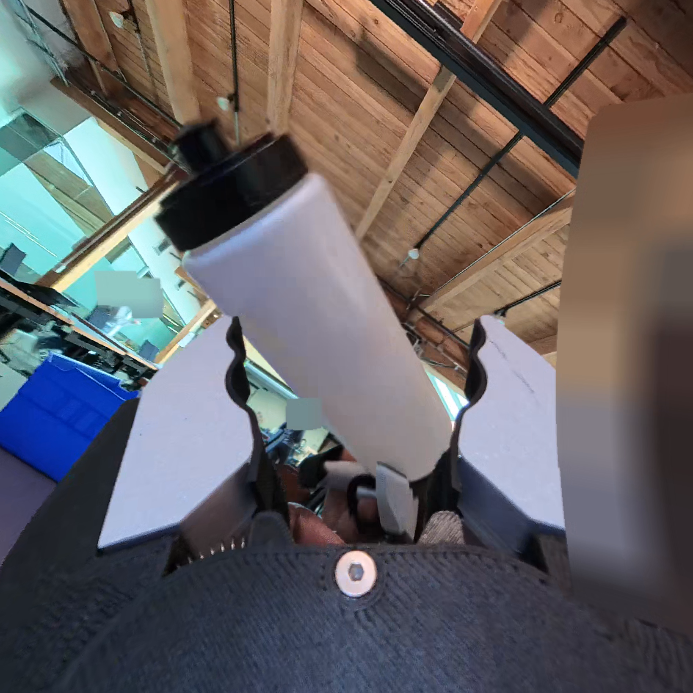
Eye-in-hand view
Q: Depth check: is point (493,435) in front of the black lid located at (230,191) from the camera's point of view? Return a boolean.
A: True
Q: How far away from the viewer does point (399,72) sit, in m?
A: Looks like 2.47 m.
Q: How far back from the lens is the bottle located at (312,315), in m?
A: It's roughly 0.15 m from the lens.
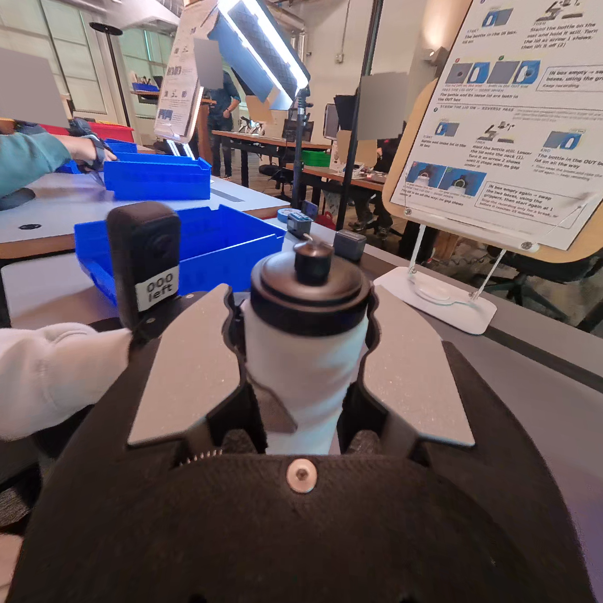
Q: Depth check: is point (280,404) in front of the lid located at (310,293) from the camera's point of view? Return a boolean.
A: False
Q: How far away from the viewer does the grey table located at (522,391) sit, in m?
A: Looks like 0.36 m.
Q: How far back from the lens is the instruction board located at (509,114), in m?
A: It's roughly 0.38 m from the lens.
